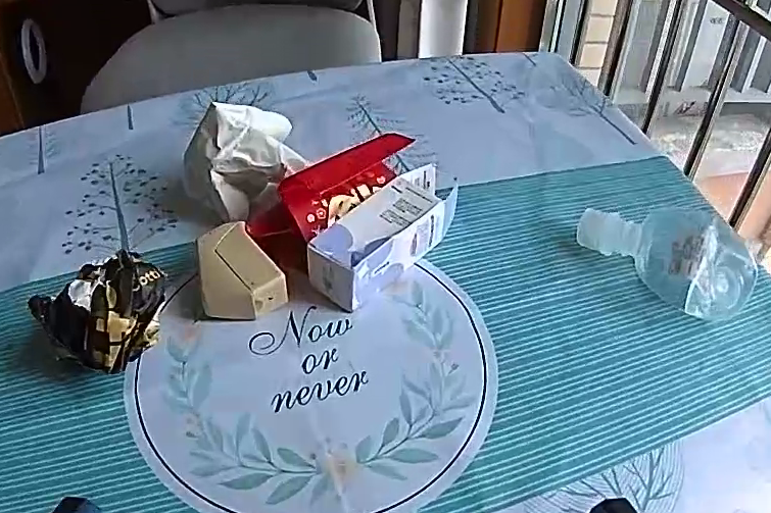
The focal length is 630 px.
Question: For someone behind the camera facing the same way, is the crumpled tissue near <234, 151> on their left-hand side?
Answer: Yes.

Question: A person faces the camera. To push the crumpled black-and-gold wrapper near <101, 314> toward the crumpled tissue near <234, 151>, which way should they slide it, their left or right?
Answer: Left.

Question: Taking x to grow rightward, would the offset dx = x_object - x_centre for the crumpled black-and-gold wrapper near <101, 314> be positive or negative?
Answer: Negative.

